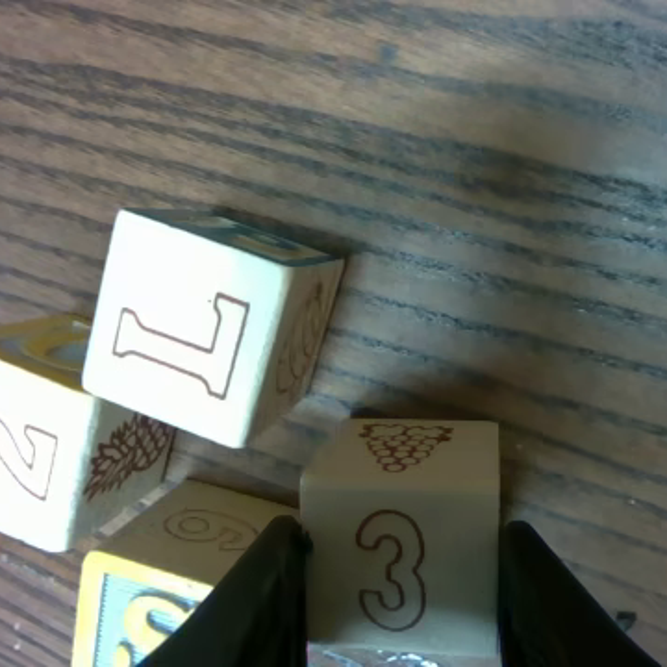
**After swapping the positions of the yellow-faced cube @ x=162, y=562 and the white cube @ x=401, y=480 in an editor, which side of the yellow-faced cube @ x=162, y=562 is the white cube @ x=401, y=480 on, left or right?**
left

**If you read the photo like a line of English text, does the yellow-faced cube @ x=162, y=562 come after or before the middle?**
before

